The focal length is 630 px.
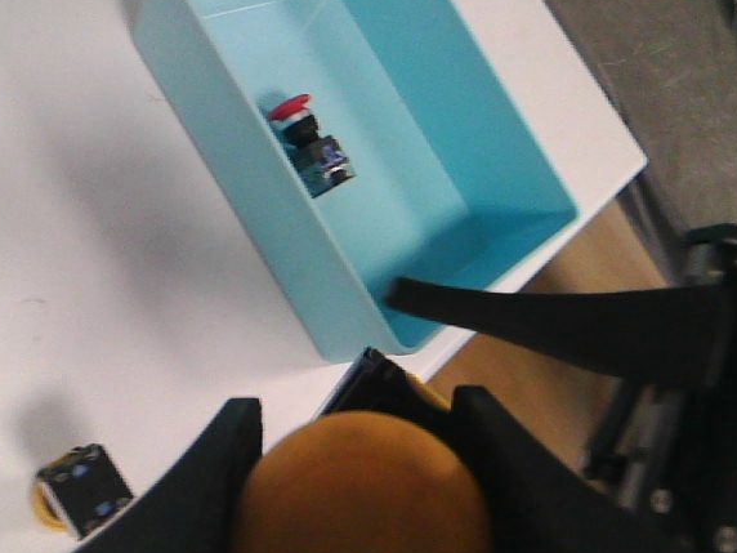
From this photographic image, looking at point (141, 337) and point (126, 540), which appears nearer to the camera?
point (126, 540)

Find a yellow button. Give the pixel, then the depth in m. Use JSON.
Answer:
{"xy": [360, 495], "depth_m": 0.085}

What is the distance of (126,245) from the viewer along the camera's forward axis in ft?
1.495

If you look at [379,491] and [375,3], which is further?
[375,3]

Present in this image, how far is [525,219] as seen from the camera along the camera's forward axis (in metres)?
0.604

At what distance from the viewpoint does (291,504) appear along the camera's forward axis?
8.5cm

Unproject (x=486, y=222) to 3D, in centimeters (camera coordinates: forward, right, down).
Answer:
(64.0, 12.0, -5.5)

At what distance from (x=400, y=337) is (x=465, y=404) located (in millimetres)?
387

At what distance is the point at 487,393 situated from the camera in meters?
0.106

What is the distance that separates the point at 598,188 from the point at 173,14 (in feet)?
1.842

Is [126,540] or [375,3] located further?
[375,3]

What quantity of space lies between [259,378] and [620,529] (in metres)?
0.432

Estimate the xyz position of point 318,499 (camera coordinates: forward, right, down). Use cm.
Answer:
(8.5, -0.6, 2.9)

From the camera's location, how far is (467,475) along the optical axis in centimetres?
9.3

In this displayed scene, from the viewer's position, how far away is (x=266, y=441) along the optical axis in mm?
477

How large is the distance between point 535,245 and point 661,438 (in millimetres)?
396

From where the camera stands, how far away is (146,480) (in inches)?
16.68

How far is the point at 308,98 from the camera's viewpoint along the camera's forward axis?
0.528 m
